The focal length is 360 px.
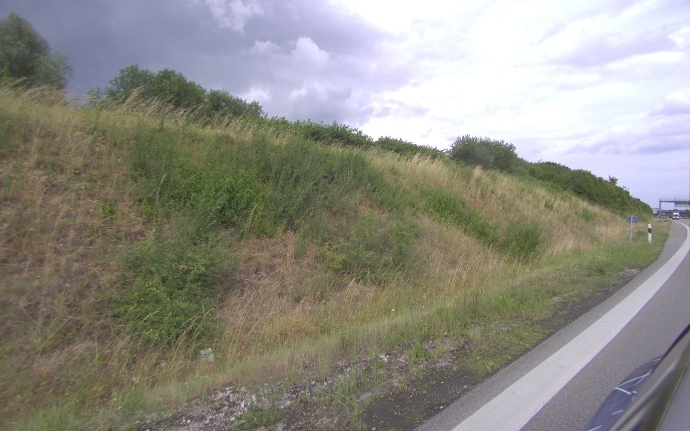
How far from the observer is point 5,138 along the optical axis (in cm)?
656

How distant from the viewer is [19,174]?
20.1ft

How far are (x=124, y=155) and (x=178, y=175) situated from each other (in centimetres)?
132

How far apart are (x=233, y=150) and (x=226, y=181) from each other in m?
2.43

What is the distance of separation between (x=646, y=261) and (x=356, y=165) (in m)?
9.55

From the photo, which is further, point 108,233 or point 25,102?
point 25,102

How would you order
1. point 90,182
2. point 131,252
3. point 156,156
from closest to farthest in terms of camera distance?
1. point 131,252
2. point 90,182
3. point 156,156

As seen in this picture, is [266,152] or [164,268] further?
[266,152]

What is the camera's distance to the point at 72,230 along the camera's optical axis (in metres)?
5.63

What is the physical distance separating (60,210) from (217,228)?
99.4 inches

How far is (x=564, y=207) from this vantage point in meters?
27.7

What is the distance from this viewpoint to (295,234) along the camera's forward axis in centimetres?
809

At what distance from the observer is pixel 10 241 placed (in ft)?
16.8

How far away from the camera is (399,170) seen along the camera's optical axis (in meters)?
16.4

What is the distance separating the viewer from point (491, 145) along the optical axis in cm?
4555

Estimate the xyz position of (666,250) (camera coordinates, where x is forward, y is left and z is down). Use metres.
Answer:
(14.45, -13.23, 1.51)

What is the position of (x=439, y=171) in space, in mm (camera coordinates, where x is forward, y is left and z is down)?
(18269, -5085, -1949)

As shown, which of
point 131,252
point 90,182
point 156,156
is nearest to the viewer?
point 131,252

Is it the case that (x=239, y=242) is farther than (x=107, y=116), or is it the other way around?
(x=107, y=116)

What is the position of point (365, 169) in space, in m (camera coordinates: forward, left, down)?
(12.90, -0.91, -1.45)

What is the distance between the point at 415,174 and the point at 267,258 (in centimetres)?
1138

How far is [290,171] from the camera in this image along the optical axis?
10045 millimetres

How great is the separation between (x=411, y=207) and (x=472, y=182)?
29.4 ft
